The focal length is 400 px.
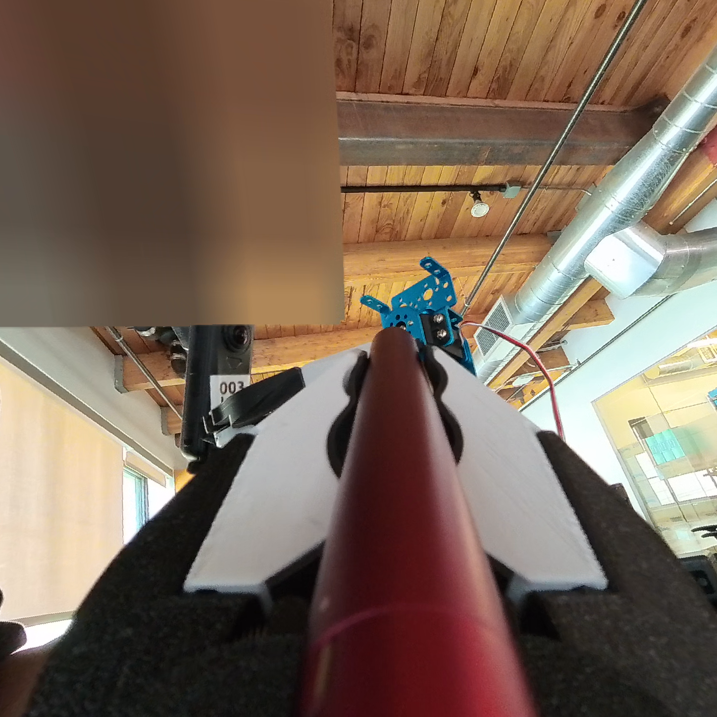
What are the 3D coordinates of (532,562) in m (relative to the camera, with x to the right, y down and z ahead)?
(0.029, 0.034, 0.060)

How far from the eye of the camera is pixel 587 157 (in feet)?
7.874

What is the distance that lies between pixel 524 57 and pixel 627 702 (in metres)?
2.867

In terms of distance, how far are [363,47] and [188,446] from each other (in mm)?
2369

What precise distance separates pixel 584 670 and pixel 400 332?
120 millimetres

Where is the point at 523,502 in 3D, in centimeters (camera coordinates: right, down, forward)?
(3.2, 2.8, 7.1)

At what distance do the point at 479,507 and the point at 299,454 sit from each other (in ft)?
0.131

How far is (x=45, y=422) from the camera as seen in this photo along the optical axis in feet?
8.774

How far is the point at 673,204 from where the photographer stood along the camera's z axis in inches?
97.90

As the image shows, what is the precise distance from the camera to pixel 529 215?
3290mm

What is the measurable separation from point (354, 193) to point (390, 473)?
293.5cm

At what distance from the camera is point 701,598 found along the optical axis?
0.052 m

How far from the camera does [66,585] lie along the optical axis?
252.3 centimetres

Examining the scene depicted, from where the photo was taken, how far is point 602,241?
2623 mm

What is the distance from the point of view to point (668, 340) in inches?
159.77

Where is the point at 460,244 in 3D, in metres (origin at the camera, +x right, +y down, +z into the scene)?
(0.857, -0.914, 3.307)

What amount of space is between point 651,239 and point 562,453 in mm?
3106

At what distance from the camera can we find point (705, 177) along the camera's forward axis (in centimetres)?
229.6
